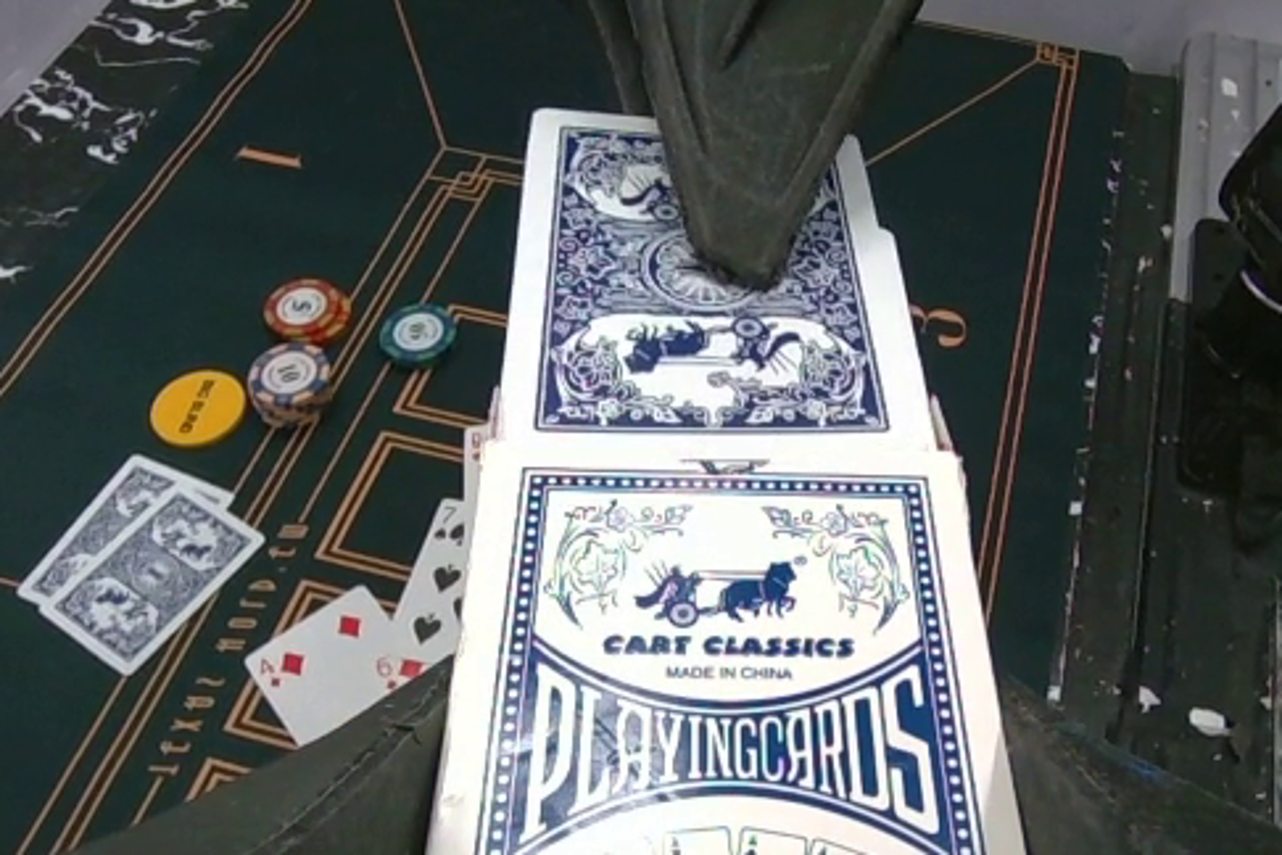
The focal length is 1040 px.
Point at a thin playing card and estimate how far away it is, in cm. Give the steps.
Position in the image: (183, 550)
Edges: (81, 645), (219, 510)
Span in the image = sqrt((219 - 81)**2 + (645 - 510)**2) = 193 px
Real span ~ 8.7 cm
Distance = focal length * real span / span in the image = 1040 * 8.7 / 193 = 46.9 cm
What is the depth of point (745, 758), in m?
0.115
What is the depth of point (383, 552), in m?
0.503
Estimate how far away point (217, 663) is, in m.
0.471
